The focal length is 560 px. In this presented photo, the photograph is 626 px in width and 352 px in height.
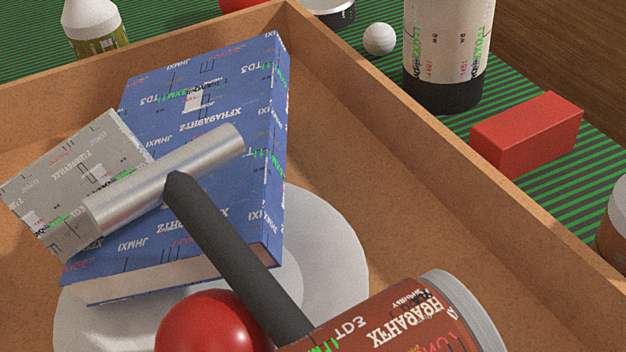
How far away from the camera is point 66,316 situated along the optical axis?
1.394 feet

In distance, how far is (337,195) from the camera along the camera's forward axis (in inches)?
20.37

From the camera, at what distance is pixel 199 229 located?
35.0 centimetres

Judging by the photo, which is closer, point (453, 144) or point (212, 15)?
point (453, 144)

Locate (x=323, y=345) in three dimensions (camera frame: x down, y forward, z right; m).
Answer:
(0.092, 0.302, 0.006)

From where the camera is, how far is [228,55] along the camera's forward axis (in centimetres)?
52.7

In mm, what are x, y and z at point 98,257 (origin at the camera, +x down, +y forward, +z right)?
(60, 415, -159)

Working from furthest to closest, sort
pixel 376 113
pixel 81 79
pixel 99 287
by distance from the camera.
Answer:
pixel 81 79 > pixel 376 113 > pixel 99 287

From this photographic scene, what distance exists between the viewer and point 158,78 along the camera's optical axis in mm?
547

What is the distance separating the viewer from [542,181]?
0.51 metres

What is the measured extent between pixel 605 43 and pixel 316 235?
623 millimetres

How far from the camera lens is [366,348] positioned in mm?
294

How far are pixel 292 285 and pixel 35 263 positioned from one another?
0.23 metres

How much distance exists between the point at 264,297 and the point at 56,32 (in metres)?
0.66

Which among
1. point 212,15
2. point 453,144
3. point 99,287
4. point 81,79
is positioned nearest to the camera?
point 99,287

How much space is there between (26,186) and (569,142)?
46.3 cm

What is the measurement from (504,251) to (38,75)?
489 mm

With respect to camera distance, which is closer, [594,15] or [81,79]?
[81,79]

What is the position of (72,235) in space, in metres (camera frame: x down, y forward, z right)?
(0.043, 0.407, -0.175)

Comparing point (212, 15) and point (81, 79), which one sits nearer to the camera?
point (81, 79)

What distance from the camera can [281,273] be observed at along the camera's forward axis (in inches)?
17.84

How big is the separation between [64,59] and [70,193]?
16.81 inches

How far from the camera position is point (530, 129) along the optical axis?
1.615 ft
